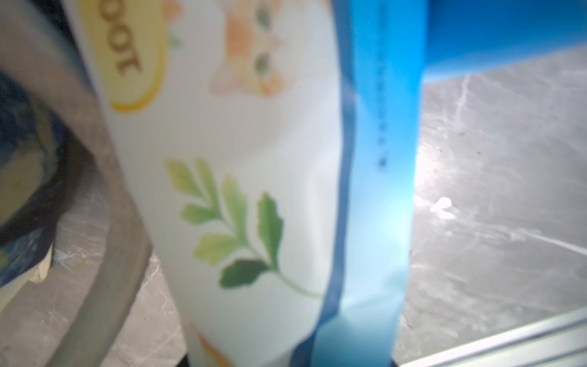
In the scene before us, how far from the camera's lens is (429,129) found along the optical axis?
0.423ft

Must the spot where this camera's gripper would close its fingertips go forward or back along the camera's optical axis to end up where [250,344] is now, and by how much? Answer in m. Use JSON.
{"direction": "back", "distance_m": 0.046}

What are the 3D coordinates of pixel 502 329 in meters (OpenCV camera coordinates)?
(0.175, 0.114, 0.167)

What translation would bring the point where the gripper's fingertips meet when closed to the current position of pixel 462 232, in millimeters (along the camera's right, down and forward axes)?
(124, -15, 51)

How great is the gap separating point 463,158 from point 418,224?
0.05 m

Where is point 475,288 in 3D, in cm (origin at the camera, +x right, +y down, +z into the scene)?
(14.4, 7.8, 15.8)

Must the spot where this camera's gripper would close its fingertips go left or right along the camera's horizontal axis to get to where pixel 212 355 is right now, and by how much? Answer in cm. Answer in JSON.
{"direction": "left", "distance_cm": 2.2}

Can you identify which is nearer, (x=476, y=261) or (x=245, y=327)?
(x=245, y=327)

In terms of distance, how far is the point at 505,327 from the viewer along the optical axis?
16.7 centimetres

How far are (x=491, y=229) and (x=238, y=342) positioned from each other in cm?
17.8

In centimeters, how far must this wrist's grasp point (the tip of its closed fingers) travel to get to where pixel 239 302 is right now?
5.0

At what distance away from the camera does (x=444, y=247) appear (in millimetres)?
150

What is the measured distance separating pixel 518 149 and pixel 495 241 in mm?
62

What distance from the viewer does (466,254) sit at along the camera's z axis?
0.495 feet

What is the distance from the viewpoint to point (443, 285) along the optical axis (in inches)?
6.25

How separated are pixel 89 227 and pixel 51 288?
8.0cm

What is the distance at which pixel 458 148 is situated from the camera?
0.13 meters

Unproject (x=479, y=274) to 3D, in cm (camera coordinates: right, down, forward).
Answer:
(14.5, 6.7, 15.5)

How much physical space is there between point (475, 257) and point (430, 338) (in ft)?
0.25

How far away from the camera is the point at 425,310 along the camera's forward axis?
0.545ft

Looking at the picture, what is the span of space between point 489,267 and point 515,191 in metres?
0.06

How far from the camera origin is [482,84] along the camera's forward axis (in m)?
0.12

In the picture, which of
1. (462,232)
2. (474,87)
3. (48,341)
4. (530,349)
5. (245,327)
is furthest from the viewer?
(48,341)

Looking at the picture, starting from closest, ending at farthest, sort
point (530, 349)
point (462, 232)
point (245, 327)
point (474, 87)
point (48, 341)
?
point (245, 327) < point (474, 87) < point (462, 232) < point (530, 349) < point (48, 341)

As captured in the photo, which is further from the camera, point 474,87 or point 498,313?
point 498,313

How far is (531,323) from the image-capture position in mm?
164

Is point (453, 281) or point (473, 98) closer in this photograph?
point (473, 98)
